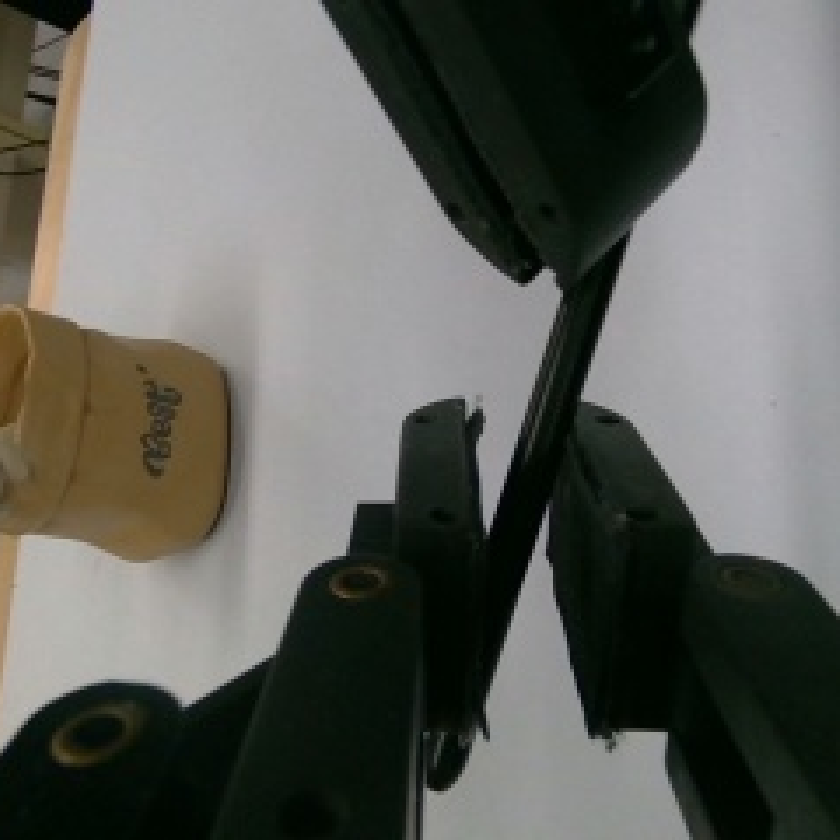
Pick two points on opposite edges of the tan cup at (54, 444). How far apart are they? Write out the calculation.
True size ≈ 7.1 cm
Edge pixels: (51, 534), (59, 320)
Apparent size = √((59 - 51)² + (534 - 320)²) = 214 px
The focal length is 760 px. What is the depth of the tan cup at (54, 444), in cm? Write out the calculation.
Depth = focal length · true size / apparent size = 760 · 7.1 / 214 = 25.2 cm
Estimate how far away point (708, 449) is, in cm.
16.7
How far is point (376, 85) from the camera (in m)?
0.084
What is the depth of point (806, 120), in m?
0.165
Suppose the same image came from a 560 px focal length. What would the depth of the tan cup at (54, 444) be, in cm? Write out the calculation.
Depth = focal length · true size / apparent size = 560 · 7.1 / 214 = 18.6 cm
